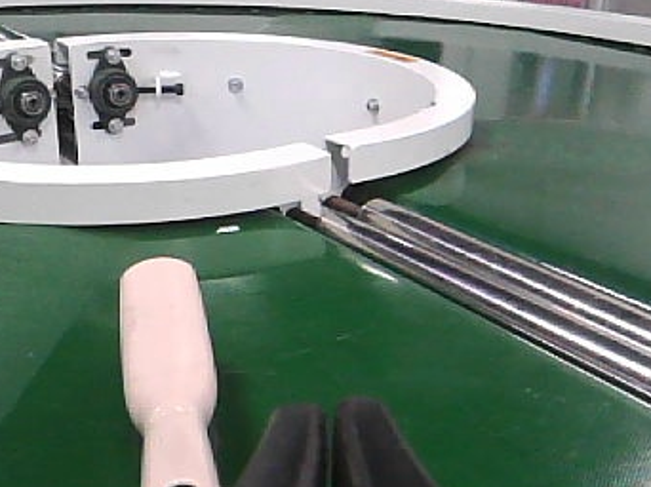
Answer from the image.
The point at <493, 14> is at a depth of 1.59 m.
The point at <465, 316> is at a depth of 0.56 m.
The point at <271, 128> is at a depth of 1.19 m.
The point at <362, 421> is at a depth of 0.11 m.
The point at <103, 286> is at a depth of 0.59 m.
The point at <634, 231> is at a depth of 0.71 m.
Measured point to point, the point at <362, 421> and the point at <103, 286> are 0.50 m apart.
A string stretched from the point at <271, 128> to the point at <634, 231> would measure 0.58 m.
